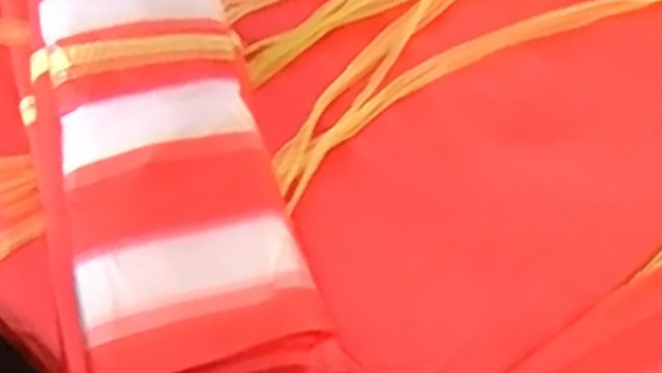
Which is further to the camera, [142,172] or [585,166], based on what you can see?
[585,166]

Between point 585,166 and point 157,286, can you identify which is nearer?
point 157,286

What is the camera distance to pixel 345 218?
1.594ft

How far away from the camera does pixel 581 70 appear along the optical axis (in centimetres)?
51.8

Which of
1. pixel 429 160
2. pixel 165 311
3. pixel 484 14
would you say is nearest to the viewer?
pixel 165 311

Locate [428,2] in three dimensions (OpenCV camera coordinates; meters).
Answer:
(0.057, -0.109, 0.549)

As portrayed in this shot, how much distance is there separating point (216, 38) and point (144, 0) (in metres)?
0.046

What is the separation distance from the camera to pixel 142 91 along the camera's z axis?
44.3 cm

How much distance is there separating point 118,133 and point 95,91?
0.026m

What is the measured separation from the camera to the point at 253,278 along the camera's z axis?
0.402 m

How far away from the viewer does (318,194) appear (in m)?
0.482

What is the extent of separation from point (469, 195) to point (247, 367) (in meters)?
0.170

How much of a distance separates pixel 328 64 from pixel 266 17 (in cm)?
5.0

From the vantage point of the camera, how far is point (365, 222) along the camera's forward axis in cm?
48.9

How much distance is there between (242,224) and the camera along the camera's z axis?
0.413m

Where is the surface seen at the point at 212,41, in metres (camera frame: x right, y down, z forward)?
(-0.060, -0.073, 0.459)

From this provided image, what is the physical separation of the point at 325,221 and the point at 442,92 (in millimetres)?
101

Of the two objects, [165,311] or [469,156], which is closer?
[165,311]

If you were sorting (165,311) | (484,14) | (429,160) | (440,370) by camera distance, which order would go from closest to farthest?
1. (165,311)
2. (440,370)
3. (429,160)
4. (484,14)

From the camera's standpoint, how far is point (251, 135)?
44.2 centimetres

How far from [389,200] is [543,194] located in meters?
0.082

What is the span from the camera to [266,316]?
1.279 feet

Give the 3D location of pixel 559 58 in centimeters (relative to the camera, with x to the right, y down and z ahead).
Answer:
(12.5, -7.1, 52.1)
